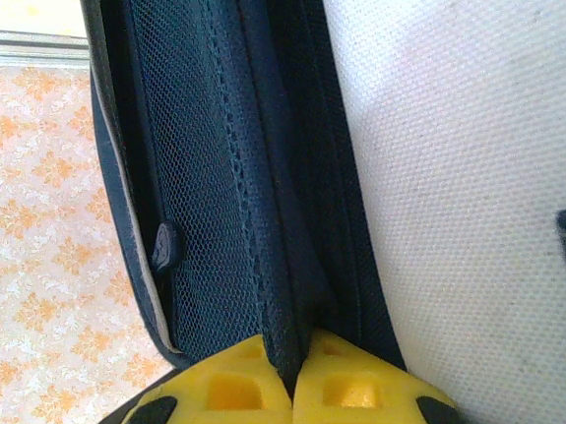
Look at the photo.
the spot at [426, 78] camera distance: 60 mm
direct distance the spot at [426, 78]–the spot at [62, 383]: 701 mm
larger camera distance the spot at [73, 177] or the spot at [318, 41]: the spot at [73, 177]
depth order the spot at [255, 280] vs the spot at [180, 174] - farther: the spot at [180, 174]
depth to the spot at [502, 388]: 58 mm
